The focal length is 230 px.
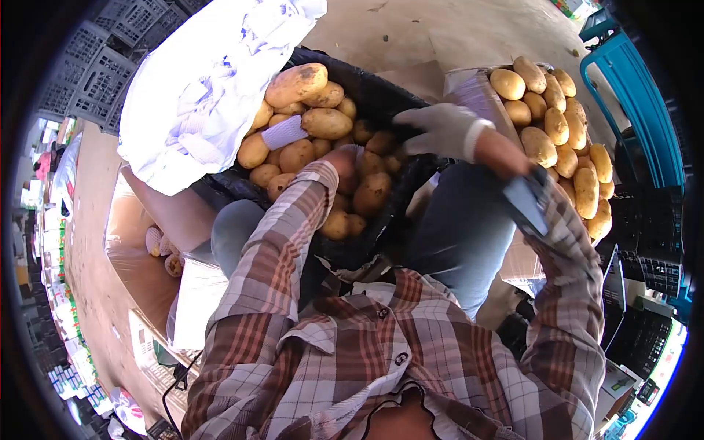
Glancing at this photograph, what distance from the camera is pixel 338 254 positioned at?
1.300 ft

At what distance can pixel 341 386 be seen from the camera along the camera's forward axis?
0.16 m

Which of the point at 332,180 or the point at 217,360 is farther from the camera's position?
the point at 332,180

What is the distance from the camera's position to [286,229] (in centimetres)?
26.9

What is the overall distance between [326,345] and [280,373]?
5.2 cm

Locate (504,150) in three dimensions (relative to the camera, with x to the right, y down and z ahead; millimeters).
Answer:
(161, -89, 193)

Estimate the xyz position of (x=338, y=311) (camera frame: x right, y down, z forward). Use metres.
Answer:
(-0.023, 0.108, 0.299)

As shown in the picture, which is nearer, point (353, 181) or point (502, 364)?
point (502, 364)

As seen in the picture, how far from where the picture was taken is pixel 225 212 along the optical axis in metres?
0.34

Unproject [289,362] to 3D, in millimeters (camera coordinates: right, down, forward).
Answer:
(-60, 117, 175)

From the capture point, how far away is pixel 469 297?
0.34 meters

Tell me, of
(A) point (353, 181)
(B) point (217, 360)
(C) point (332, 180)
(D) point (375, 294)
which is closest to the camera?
(B) point (217, 360)

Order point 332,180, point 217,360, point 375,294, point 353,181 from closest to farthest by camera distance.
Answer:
point 217,360 → point 375,294 → point 332,180 → point 353,181

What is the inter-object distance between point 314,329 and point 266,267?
0.274 feet

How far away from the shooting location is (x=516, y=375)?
12.9 cm

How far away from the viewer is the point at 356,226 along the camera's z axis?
44.7cm

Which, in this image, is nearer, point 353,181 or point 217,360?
point 217,360

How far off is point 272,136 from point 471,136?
0.40 m

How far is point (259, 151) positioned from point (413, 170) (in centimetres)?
33.6

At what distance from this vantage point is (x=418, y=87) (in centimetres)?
64.9

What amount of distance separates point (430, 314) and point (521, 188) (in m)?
0.17

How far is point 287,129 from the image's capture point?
44.8 cm

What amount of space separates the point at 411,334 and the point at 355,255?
19.5 centimetres
